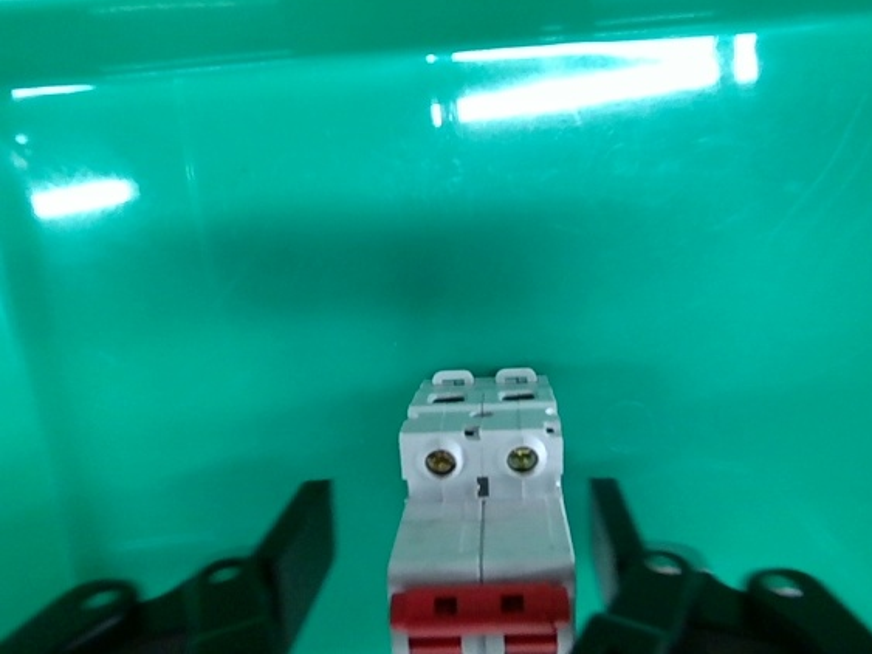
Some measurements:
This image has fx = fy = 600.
Should the camera pan left to bring the green tray located at (651, 220) to the centre of the shot? Format: JSON
=> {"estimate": "no"}
To push the green tray located at (651, 220) off the farther of the photo's left and right edges, which side of it do I poke, left or right? Format: JSON
=> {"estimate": "right"}
